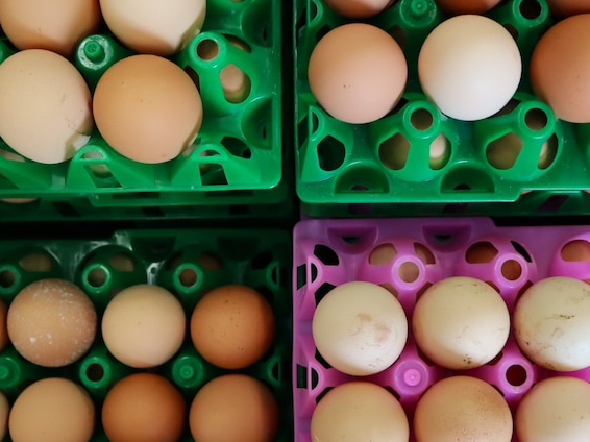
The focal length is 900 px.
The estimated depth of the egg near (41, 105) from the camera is 342 mm.
